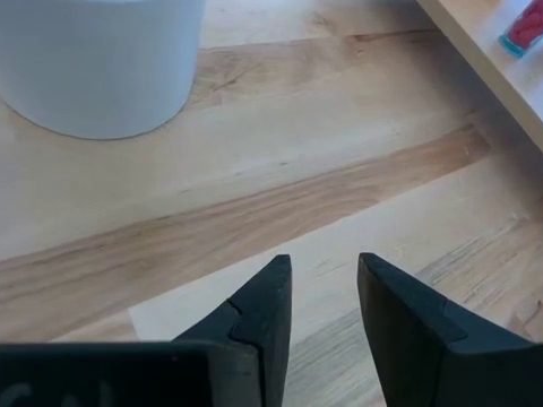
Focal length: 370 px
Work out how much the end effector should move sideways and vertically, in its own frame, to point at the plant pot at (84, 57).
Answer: Left by 0.083 metres / up by 0.062 metres.
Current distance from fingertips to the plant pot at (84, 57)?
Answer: Approx. 0.111 metres.
